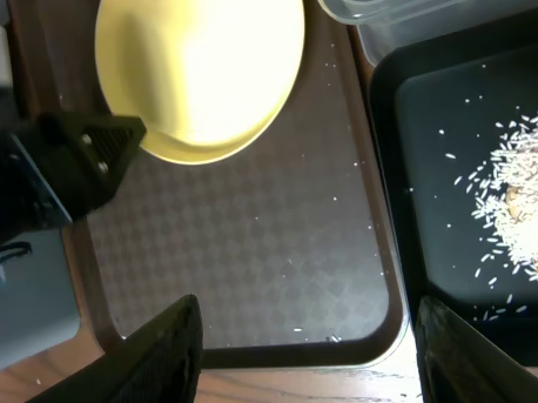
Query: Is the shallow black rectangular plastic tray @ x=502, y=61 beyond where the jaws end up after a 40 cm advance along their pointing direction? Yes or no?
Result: no
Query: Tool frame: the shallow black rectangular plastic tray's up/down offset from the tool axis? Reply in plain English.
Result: The shallow black rectangular plastic tray is 5 cm up.
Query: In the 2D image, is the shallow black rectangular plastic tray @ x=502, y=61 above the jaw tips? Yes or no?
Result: Yes.
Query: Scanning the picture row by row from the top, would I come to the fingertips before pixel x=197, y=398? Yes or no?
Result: Yes.
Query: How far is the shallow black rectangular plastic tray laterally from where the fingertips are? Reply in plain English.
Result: Just about 12 cm right.
